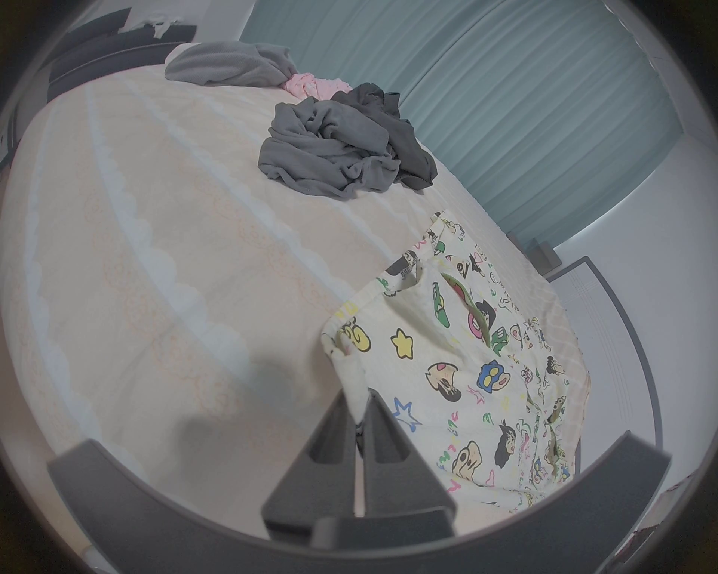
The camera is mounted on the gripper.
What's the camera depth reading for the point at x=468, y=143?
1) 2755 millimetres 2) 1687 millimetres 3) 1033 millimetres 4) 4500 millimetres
3

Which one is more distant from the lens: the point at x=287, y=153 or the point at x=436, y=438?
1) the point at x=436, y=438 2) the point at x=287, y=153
2

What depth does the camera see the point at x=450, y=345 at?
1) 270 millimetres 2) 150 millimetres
2

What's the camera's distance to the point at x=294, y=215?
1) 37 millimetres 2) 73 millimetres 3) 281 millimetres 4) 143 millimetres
4

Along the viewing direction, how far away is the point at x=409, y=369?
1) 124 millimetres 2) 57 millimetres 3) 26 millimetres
1

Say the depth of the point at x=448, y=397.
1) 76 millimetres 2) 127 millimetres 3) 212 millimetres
2

